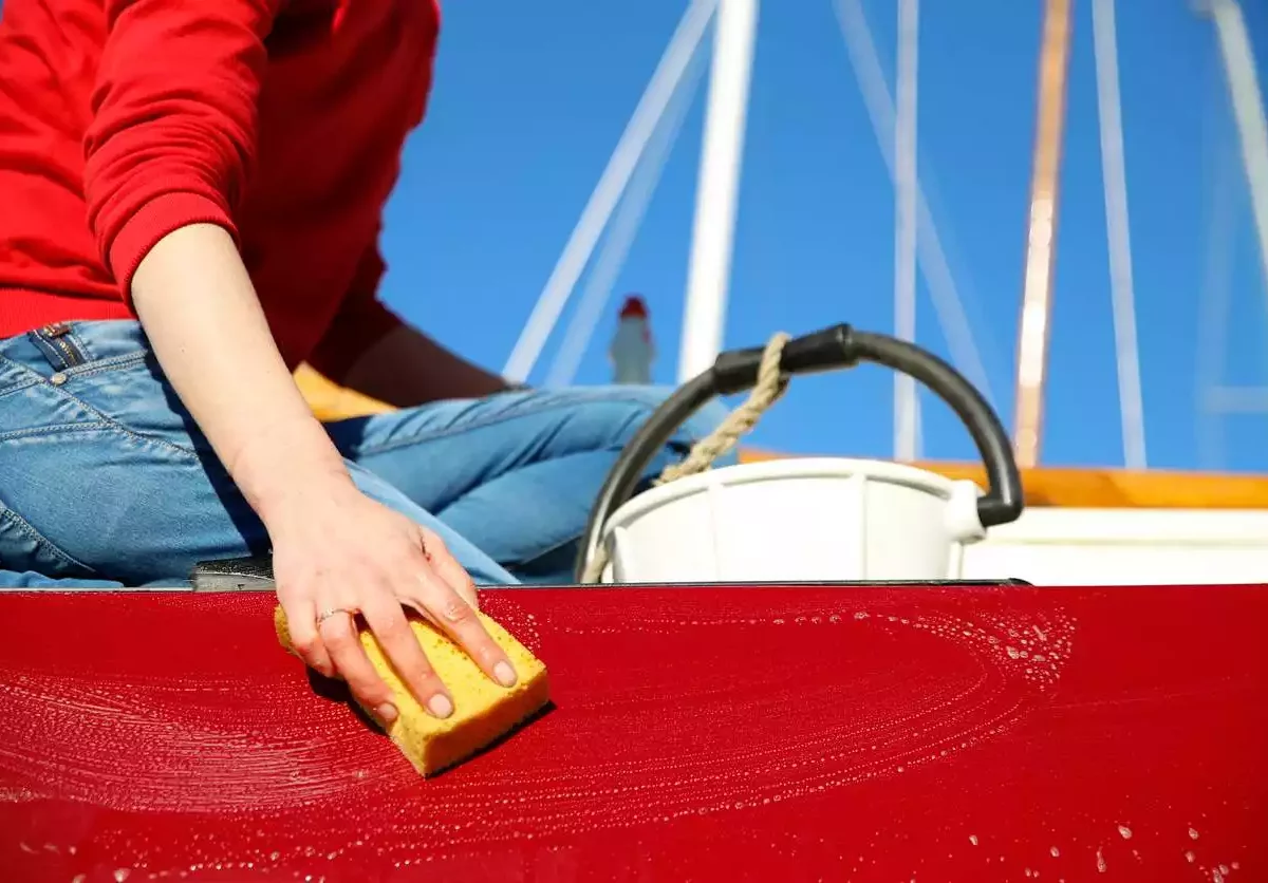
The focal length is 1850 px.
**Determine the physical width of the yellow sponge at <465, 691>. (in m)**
0.09 m

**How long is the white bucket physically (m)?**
0.27 m

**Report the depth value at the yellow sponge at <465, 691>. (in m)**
1.02 m

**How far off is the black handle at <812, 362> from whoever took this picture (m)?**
1.45 m

